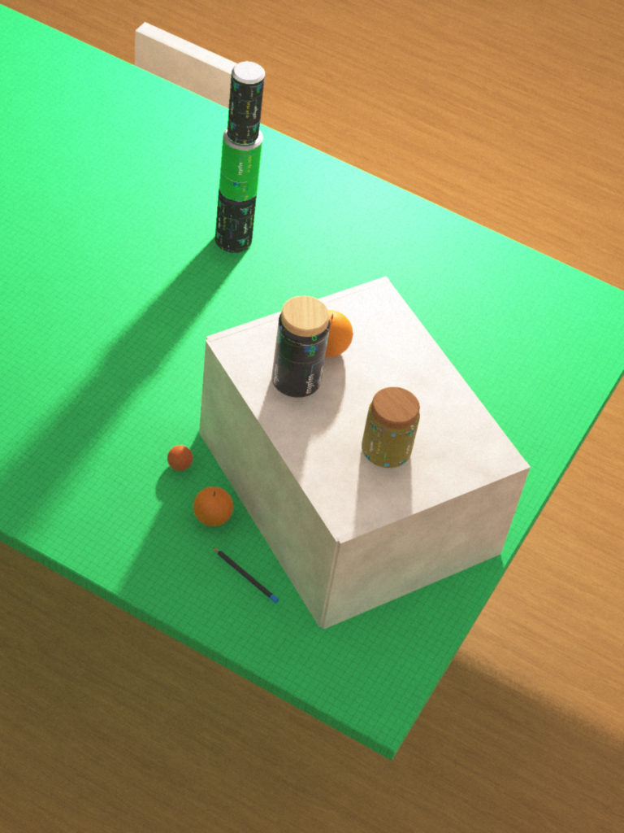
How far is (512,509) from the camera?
7.659 ft

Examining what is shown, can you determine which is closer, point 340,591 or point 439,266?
point 340,591

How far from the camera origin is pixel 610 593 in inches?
131.77

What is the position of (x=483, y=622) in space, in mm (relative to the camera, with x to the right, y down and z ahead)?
(354, 424, 3269)

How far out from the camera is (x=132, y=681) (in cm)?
310.2

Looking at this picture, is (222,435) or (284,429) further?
(222,435)

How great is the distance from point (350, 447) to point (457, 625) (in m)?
0.322

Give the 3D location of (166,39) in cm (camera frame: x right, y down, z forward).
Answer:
(-36.1, -93.8, 395.1)

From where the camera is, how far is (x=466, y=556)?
2376 mm

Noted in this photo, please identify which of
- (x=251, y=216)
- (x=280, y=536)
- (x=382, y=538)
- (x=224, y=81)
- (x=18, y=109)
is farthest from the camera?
(x=224, y=81)

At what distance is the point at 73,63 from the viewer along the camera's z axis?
10.040ft

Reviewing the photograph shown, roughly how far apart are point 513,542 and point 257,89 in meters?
0.816

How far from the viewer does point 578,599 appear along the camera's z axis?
10.919ft

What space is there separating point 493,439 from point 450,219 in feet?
2.363

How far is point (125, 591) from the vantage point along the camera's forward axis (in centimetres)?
232.1

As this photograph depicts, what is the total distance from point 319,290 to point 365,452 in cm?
58.2

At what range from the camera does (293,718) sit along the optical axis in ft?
10.125
